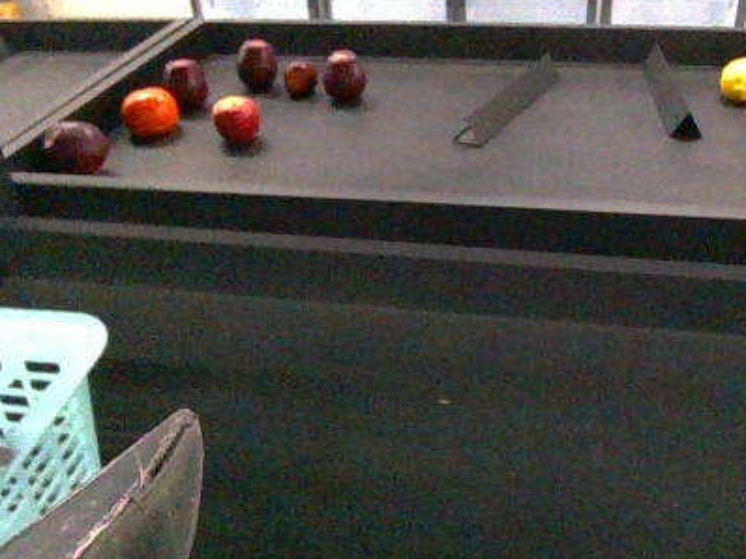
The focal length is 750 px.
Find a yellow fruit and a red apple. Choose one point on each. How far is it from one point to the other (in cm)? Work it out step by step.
Yellow fruit: pixel (743, 74), depth ~ 129.2 cm
Red apple: pixel (235, 115), depth ~ 117.5 cm
Offset across the image ~ 85.4 cm
Depth offset = 129.2 - 117.5 = 11.7 cm
Straight-line distance = sqrt(offset across the image**2 + depth offset**2) = sqrt(85.4**2 + 11.7**2) = 86.2 cm
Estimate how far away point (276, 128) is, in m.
1.247
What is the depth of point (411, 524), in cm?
59.4
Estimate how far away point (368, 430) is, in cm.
68.2
